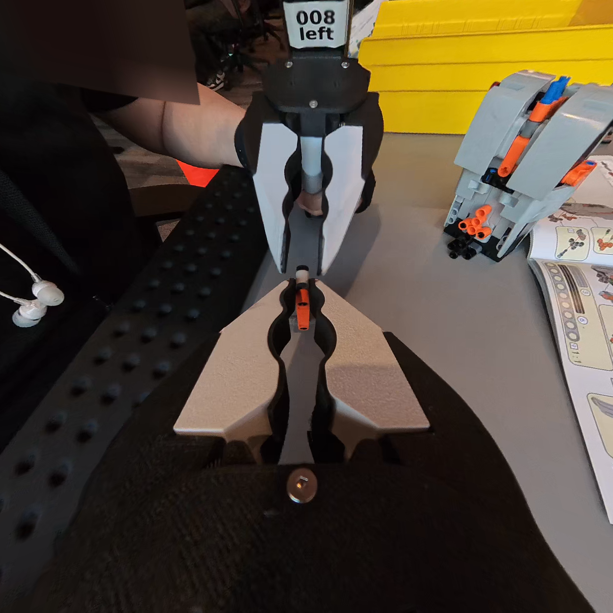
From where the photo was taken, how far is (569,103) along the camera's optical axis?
0.448 ft

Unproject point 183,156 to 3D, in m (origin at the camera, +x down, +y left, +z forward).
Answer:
(-0.201, 0.164, 0.344)

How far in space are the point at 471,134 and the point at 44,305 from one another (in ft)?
1.043

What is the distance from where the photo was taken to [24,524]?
0.128 metres

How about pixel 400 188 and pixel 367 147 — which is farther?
pixel 400 188

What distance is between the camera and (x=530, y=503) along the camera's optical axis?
0.442 feet

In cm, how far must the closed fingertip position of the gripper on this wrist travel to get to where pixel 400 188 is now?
22.2

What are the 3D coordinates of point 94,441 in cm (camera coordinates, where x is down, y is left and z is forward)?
(7.8, 12.2, 14.8)

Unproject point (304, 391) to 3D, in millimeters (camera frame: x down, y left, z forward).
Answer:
(58, 1, 177)

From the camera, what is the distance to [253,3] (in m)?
2.296

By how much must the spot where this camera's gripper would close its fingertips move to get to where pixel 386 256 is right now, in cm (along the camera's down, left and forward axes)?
(-3.4, -7.7, 8.8)

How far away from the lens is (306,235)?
26.7 centimetres

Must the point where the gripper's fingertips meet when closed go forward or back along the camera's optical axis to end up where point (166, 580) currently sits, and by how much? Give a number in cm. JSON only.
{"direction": "back", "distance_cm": 11.4}

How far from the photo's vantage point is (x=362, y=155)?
16.3cm

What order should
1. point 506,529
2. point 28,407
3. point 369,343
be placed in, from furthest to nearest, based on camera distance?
point 28,407, point 369,343, point 506,529

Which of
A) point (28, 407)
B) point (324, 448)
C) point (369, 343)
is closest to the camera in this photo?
point (369, 343)

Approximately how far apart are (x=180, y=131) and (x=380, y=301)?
1.053ft

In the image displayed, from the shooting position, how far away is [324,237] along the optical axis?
5.97 inches

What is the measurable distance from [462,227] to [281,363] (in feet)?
0.703

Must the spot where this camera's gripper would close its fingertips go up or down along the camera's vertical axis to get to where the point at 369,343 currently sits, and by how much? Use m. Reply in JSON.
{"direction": "down", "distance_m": 0.026}

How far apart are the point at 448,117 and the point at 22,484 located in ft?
1.725

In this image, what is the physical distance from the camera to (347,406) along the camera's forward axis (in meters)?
0.069

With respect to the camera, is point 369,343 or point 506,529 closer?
point 506,529

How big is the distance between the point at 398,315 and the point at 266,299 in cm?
12.8

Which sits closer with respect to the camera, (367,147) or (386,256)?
(367,147)

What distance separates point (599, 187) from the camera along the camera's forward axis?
26.6 centimetres

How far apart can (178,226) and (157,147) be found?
0.584 ft
